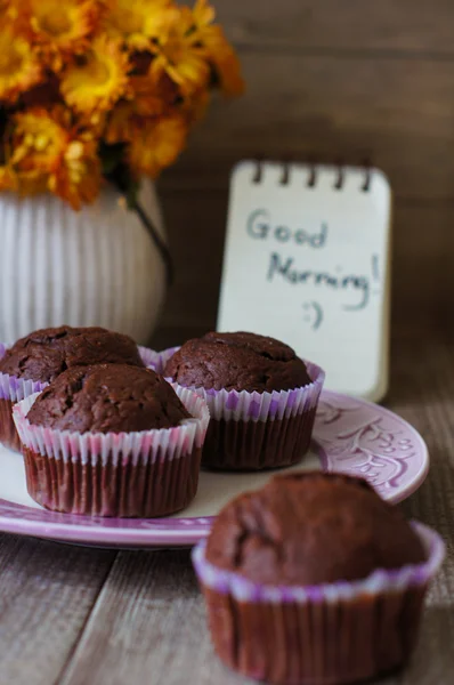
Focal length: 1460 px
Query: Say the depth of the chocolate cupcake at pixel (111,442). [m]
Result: approximately 0.503 metres
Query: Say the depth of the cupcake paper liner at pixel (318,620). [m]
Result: approximately 0.409 metres
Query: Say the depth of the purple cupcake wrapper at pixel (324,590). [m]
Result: approximately 0.405 metres
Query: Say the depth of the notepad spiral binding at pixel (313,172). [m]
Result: approximately 0.758 metres
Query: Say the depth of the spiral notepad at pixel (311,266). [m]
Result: approximately 0.741 metres
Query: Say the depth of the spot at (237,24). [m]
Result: approximately 0.822 metres
